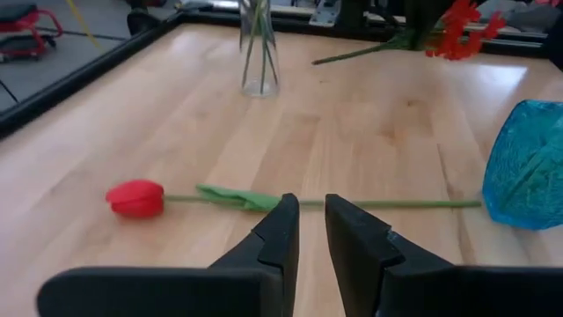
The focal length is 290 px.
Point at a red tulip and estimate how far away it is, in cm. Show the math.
Location: (134, 197)
Opposite edges: (106, 198), (162, 198)
Size in the image = 162 - 106 = 56 px
Actual size ≈ 4.6 cm
Distance = focal length * actual size / size in the image = 290 * 4.6 / 56 = 23.8 cm
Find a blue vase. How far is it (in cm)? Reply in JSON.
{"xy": [522, 183], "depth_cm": 21.8}
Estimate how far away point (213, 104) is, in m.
0.394
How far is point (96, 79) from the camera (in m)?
0.441
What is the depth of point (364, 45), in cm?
55.3
